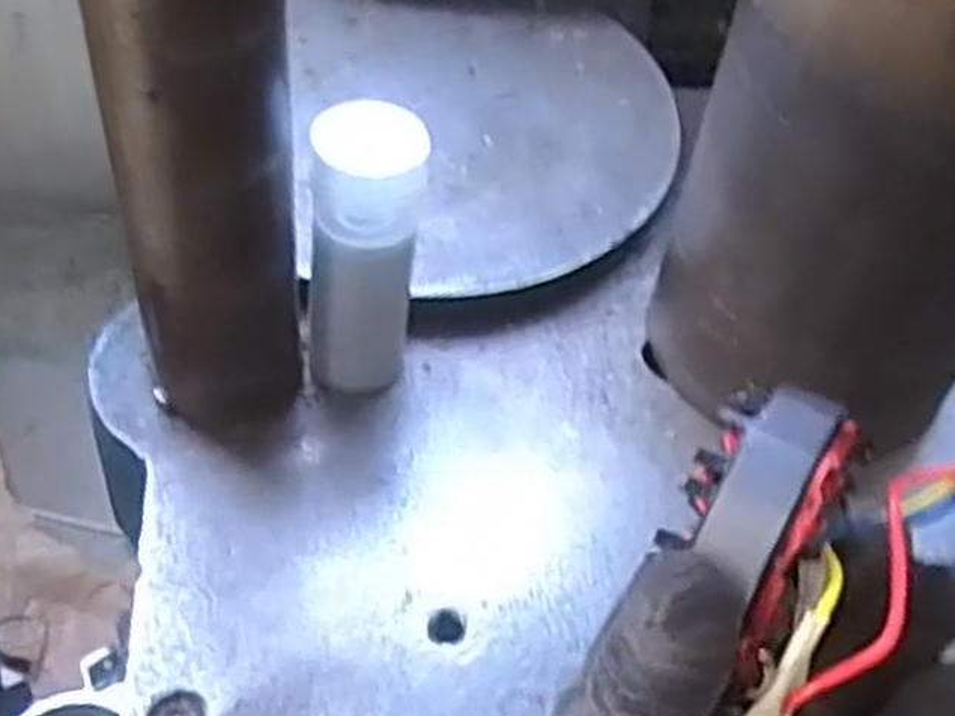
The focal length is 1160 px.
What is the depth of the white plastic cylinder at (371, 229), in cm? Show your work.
Opposite edges: (369, 100), (369, 394)
Real size ~ 11.5 cm
Size in pixels = 394 - 100 = 294 px
Depth = focal length * real size / size in pixels = 1160 * 11.5 / 294 = 45.4 cm
